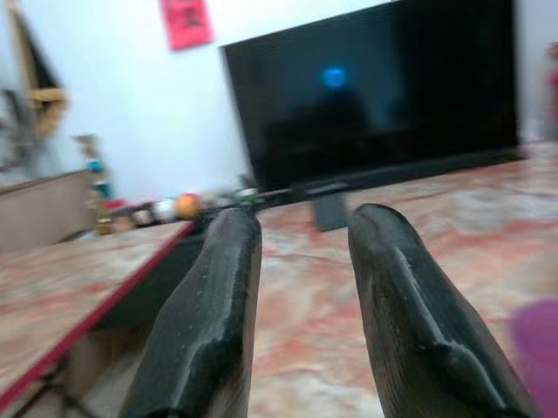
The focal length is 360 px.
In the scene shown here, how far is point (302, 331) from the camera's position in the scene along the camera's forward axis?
0.372 m

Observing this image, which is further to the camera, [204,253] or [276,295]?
[276,295]

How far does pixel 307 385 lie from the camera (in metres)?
0.297

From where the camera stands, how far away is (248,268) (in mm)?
72

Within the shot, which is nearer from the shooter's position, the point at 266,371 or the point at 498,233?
the point at 266,371

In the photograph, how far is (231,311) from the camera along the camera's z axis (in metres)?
0.060

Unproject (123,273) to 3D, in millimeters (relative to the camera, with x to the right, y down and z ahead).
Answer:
(-308, 123, 694)

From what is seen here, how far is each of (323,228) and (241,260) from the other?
0.592m

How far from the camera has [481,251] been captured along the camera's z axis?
1.483 ft

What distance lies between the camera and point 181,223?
99.0cm

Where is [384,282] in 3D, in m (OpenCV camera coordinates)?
(0.020, 0.014, 0.069)

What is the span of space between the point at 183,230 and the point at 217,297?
89.4cm

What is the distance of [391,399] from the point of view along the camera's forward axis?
70mm

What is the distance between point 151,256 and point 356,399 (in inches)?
23.73

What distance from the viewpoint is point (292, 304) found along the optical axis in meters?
0.429

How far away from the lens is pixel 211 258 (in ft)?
0.238

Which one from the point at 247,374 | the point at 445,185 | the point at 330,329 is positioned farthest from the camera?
the point at 445,185

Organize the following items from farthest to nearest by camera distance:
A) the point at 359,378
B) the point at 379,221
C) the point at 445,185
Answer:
the point at 445,185
the point at 359,378
the point at 379,221

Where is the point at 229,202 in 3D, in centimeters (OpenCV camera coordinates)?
(-23.1, -4.0, 163.2)

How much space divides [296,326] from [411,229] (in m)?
0.320

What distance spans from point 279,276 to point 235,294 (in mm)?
454

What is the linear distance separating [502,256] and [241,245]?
0.449m
